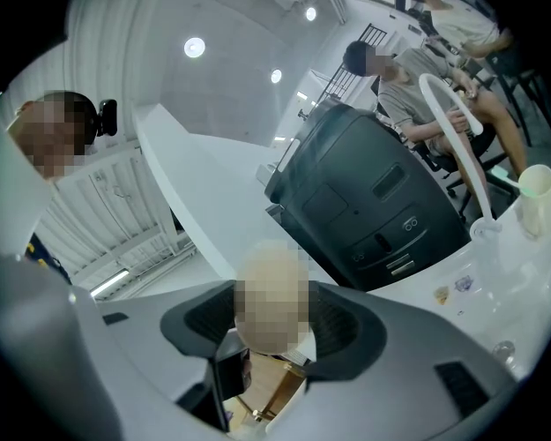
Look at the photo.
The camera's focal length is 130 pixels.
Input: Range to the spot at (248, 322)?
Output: 0.083 meters
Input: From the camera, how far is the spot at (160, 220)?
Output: 1.814 meters
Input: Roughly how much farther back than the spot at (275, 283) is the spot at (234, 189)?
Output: 0.395 meters
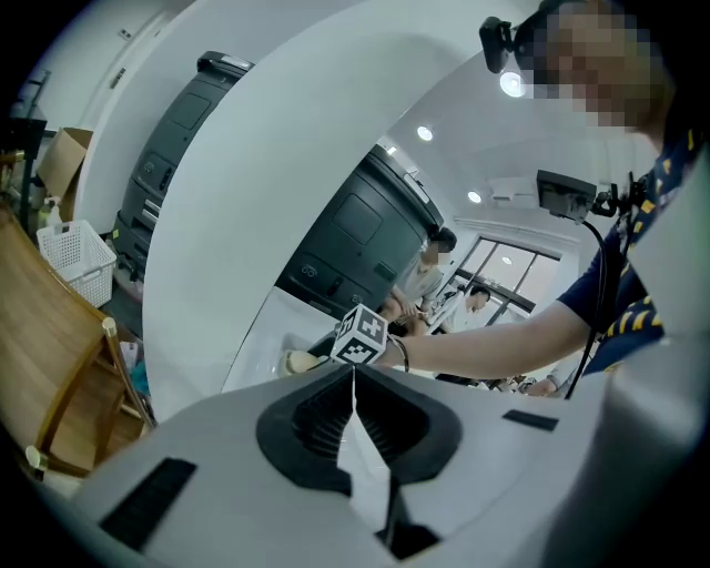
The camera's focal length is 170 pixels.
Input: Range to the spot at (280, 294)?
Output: 0.409 meters
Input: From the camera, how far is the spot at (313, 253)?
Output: 0.545 meters
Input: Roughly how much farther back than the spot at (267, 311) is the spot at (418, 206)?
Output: 0.182 meters
